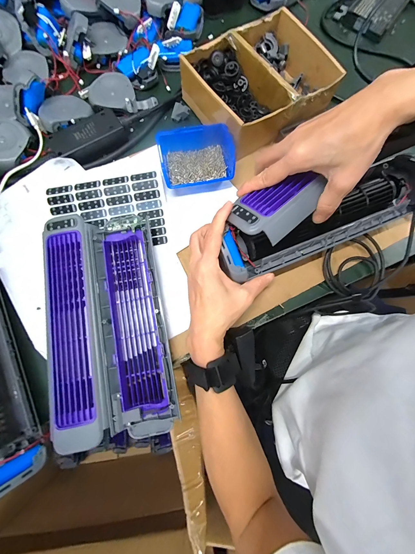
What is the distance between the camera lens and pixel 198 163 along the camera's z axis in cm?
38.4

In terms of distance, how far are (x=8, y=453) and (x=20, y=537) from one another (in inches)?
19.53

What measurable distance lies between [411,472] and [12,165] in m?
0.565

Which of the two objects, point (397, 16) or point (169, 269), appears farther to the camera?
point (397, 16)

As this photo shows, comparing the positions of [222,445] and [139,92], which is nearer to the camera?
[222,445]

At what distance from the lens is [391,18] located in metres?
0.477

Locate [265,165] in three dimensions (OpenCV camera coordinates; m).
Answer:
(0.070, -0.135, 0.287)

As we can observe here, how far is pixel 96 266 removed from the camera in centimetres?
33.0

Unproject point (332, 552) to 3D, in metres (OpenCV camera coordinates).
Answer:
(0.088, 0.192, 0.166)

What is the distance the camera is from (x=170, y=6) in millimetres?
432

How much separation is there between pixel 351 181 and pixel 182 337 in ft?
0.887

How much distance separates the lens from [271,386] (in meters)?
0.388

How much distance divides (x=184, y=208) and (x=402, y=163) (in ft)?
1.032

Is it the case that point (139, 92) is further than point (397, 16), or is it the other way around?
point (397, 16)

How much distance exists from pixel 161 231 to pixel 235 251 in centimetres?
13.0

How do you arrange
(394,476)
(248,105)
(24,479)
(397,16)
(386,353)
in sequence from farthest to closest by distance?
(397,16), (248,105), (24,479), (386,353), (394,476)

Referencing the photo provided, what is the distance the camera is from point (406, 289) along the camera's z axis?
1.665 feet

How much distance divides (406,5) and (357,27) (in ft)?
0.410

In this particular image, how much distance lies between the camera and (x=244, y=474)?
250 millimetres

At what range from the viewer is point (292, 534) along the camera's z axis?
9.25 inches

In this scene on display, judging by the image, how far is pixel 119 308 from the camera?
0.330 meters

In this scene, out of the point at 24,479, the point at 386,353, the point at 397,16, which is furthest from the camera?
the point at 397,16

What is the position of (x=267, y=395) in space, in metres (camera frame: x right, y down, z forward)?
(0.098, 0.194, 0.389)
